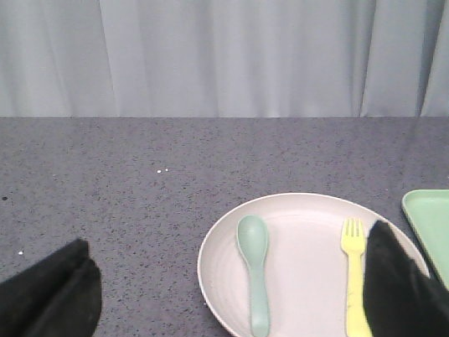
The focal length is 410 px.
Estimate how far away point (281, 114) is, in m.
0.754
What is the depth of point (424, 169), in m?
0.606
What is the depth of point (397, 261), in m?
0.090
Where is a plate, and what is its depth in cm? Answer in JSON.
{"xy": [306, 260], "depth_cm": 44.8}
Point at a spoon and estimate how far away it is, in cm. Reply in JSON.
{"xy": [252, 234], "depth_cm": 45.9}
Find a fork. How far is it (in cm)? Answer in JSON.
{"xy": [353, 238], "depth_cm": 46.5}
